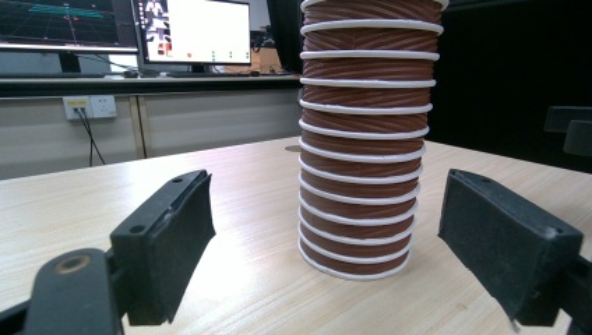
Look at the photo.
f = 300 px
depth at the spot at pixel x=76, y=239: 252 mm
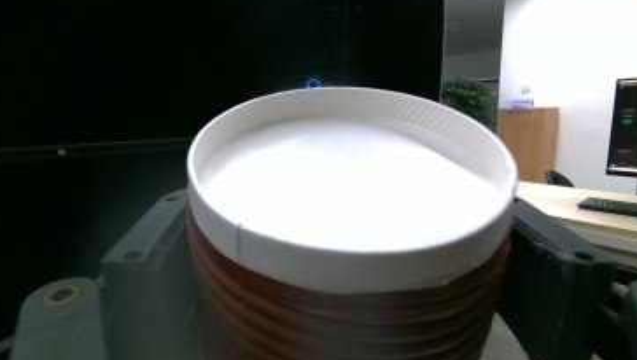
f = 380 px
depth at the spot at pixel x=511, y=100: 4258 mm
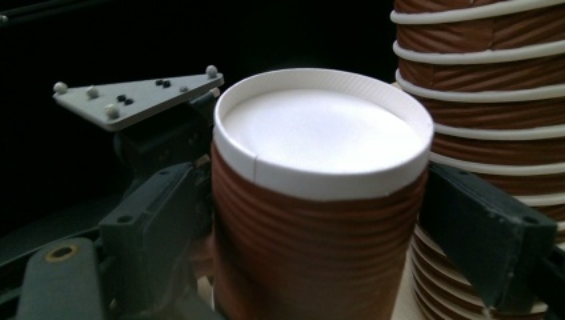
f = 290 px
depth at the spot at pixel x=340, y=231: 79 mm
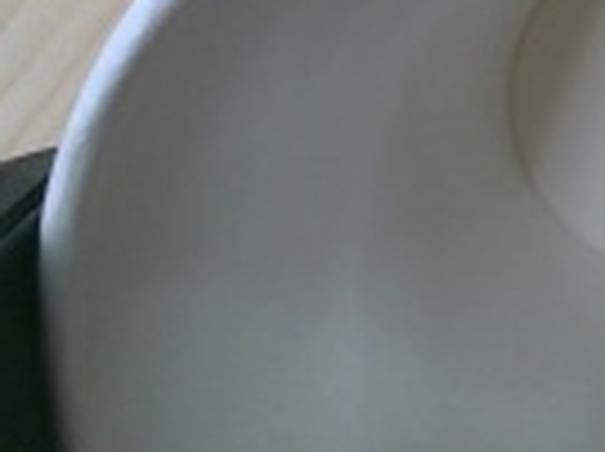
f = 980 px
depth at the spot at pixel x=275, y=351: 100 mm
